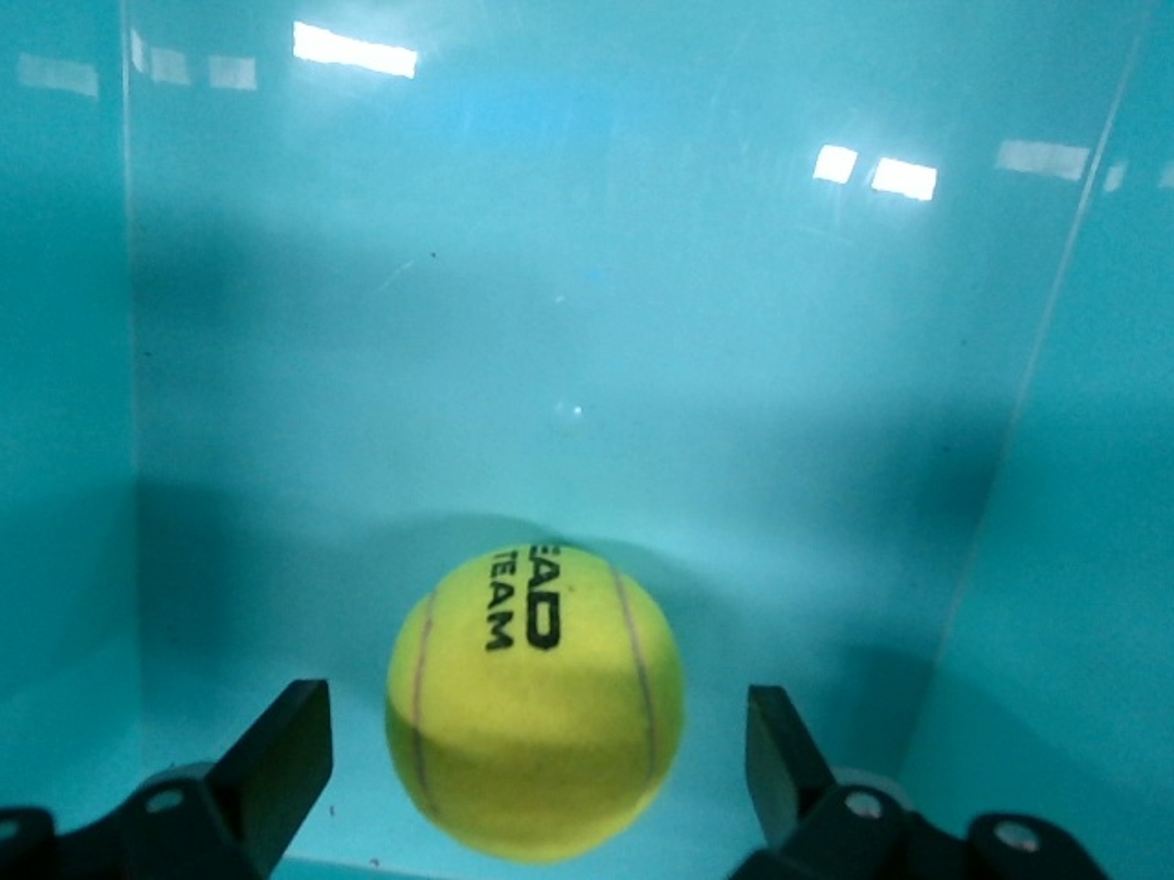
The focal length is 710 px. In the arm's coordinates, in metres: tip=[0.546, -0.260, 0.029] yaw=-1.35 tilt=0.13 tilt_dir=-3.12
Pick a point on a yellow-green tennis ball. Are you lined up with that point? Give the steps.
Yellow-green tennis ball: at (536, 682)
Spot straight below the gripper: (544, 701)
Offset right in the image ~ 0.002 m
Offset up in the image ~ 0.022 m
Image right, in the arm's axes = (cos(yaw), sin(yaw)) = (cos(-1.35), sin(-1.35)) = (0.219, -0.976)
Image up, in the arm's axes = (-sin(yaw), cos(yaw)) = (0.976, 0.219)
Move = offset right * image right + offset up * image up = 0.002 * (0.219, -0.976) + 0.022 * (0.976, 0.219) = (0.022, 0.003) m
New position = tip + move = (0.546, -0.260) + (0.022, 0.003) = (0.568, -0.257) m
Length of the move = sqrt(0.022**2 + 0.003**2) = 0.022 m
Lined up (within 0.02 m)? 0.022 >= 0.02, so no
